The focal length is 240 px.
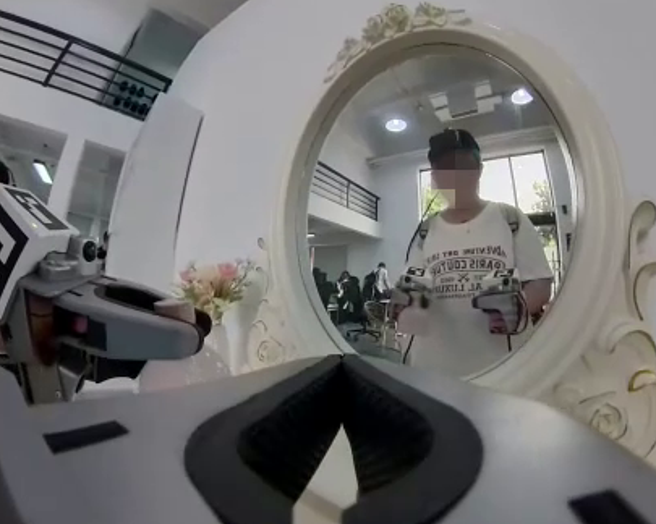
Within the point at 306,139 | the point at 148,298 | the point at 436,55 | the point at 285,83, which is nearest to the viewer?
the point at 148,298

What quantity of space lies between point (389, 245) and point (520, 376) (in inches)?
9.83

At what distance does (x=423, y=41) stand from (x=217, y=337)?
2.445 ft

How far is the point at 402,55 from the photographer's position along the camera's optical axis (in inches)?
14.35

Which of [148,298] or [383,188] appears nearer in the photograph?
[148,298]

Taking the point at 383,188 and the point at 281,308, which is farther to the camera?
the point at 281,308

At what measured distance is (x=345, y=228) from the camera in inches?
16.86

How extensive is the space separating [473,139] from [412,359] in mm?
333

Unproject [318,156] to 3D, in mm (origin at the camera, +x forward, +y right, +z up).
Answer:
(488, -22, 225)

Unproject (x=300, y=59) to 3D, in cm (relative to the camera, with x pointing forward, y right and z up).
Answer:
(54.7, -8.5, 56.3)

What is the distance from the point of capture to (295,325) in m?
0.43

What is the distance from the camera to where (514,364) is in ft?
0.71

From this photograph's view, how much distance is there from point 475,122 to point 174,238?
1212 millimetres

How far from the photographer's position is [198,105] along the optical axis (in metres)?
1.21

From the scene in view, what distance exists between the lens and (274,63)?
0.65 meters

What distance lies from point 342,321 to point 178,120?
4.139ft

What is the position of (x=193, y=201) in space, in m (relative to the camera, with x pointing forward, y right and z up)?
(0.937, -0.565, 0.244)

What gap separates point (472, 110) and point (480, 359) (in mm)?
357

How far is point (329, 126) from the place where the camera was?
47.8cm

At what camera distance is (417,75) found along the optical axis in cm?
35.6

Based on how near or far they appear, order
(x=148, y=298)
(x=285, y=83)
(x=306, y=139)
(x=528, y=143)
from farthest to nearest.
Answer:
(x=285, y=83) → (x=306, y=139) → (x=528, y=143) → (x=148, y=298)

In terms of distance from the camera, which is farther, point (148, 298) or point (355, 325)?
point (355, 325)

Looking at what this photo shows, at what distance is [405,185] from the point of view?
0.37 meters
